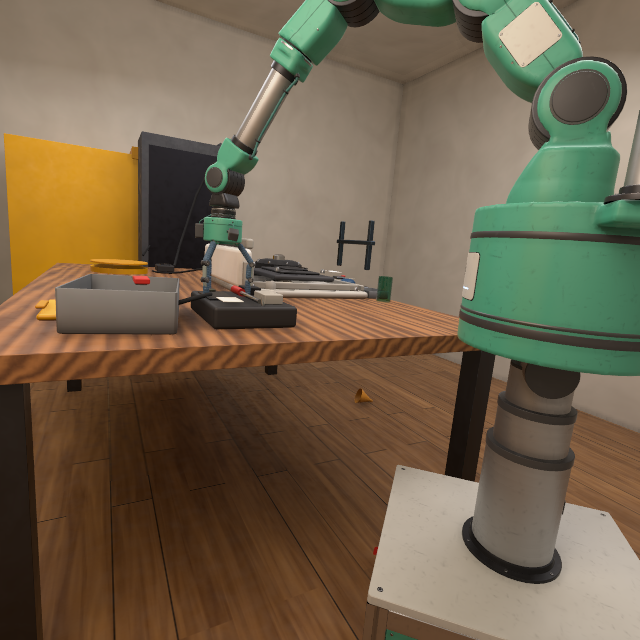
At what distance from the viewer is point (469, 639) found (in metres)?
0.674

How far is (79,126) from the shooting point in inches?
116.42

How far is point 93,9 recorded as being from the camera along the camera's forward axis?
286.2cm

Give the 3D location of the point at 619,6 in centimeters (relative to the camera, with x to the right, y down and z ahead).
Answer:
(181.3, -189.8, 242.0)

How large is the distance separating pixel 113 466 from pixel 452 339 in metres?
1.393

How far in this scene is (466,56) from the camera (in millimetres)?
3438

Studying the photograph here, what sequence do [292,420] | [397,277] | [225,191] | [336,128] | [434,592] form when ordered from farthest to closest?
1. [397,277]
2. [336,128]
3. [292,420]
4. [225,191]
5. [434,592]

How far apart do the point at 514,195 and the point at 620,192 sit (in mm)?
206

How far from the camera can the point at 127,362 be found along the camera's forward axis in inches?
28.13

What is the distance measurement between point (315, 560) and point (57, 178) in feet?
9.035

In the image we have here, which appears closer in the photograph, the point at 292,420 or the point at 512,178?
the point at 292,420

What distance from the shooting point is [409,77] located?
3.982 metres

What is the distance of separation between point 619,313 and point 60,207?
3071 mm

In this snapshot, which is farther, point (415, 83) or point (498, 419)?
point (415, 83)

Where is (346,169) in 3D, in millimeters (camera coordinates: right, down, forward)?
(268, -1522, 4044)

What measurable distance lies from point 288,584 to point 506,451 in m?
0.735

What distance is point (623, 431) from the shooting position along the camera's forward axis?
2364 millimetres

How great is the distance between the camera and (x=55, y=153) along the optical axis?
2579 mm

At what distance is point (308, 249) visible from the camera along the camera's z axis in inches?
158.34

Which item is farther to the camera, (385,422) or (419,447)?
(385,422)

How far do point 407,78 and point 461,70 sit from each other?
677 millimetres

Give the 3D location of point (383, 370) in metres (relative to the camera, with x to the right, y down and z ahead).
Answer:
(0.506, 0.402, 3.185)

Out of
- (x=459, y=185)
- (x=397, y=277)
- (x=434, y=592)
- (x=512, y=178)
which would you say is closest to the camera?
(x=434, y=592)
